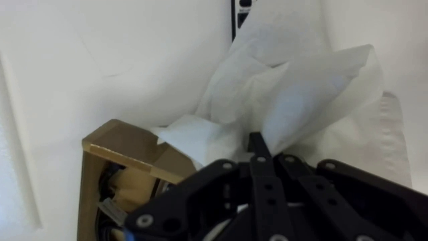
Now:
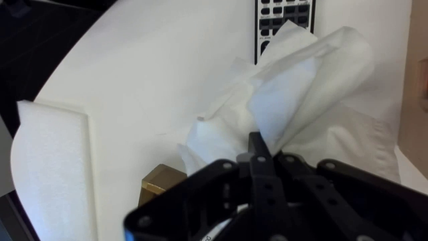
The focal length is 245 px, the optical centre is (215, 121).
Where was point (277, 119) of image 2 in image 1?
moved
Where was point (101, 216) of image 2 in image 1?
[39, 191]
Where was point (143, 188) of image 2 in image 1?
[85, 152]
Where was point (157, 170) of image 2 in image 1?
[107, 127]
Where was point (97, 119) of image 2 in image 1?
[14, 55]
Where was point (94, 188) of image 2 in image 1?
[25, 155]
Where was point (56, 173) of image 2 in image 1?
out of view
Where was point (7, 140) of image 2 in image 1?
out of view
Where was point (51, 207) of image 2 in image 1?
out of view
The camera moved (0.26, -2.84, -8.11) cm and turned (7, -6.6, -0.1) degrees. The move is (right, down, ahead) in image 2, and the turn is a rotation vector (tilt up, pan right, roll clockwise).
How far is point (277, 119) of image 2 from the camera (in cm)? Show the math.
Same point in image 1: it moved, so can't triangulate
Depth ~ 14.6 cm
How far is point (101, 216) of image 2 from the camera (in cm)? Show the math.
Same point in image 1: (39, 191)
Lens distortion: small
With the camera's turn undone = (39, 191) rotated by (-7, 6.6, 0.1) degrees = (72, 218)
Parallax in x = 72 - 101 = -29 px
Pixels from centre = 72 - 215 = -143 px
Depth = (focal length * move right - pixels from centre * move ahead) / parallax = (245 * 0.26 - (-143) * (-8.11)) / (-29) = (63.7 - 1159.73) / (-29) = -1096.03 / (-29) = 37.8 cm
